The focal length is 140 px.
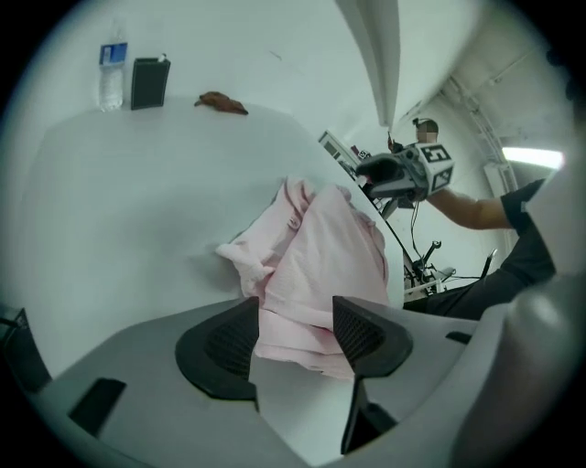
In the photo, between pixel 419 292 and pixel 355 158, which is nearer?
pixel 355 158

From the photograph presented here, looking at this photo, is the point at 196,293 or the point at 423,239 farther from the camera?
the point at 423,239

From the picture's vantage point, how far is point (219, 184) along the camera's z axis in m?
0.207

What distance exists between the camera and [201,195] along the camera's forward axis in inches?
7.11

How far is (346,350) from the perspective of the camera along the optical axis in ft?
0.234

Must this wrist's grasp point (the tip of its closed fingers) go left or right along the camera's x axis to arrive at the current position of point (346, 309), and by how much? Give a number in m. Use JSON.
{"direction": "right", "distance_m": 0.023}

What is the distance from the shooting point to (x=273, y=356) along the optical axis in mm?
136

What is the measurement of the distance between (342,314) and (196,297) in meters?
0.151

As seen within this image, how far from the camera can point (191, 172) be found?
7.24 inches

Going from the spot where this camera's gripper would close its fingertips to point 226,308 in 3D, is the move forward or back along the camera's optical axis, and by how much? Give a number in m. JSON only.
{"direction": "back", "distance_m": 0.047}

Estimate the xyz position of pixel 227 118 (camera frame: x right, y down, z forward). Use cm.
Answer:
(-20.1, -33.6, 30.8)

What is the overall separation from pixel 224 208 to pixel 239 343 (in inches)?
7.23

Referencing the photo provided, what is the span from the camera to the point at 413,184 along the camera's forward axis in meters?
0.217

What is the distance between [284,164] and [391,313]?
37.3 cm

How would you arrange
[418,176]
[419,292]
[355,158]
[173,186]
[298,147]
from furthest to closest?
[419,292], [355,158], [298,147], [418,176], [173,186]

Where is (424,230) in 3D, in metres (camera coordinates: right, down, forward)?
(3.152, -0.061, 2.694)

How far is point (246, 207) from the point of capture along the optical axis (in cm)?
21.9

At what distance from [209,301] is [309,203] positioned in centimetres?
25.5

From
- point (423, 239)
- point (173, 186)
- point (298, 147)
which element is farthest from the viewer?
point (423, 239)

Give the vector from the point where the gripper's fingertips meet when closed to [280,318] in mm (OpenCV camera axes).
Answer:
(-29, 58, 53)

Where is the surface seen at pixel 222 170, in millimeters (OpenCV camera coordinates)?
(-136, -115, 221)

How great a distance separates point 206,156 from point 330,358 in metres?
0.407

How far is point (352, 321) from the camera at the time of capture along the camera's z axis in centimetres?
6.8

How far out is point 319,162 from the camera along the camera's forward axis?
0.505 metres

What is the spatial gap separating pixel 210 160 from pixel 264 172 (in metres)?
0.113

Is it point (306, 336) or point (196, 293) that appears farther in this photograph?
point (306, 336)

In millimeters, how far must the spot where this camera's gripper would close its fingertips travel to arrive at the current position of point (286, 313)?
79
